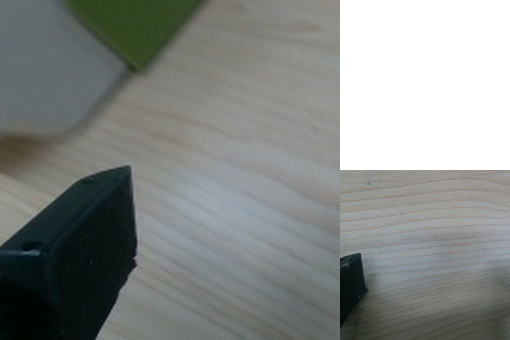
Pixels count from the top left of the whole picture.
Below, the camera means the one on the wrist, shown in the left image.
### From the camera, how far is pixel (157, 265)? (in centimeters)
17.1 cm

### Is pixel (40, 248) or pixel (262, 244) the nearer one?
Pixel (40, 248)

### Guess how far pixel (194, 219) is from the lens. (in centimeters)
18.0 cm

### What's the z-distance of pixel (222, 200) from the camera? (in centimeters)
18.2 cm

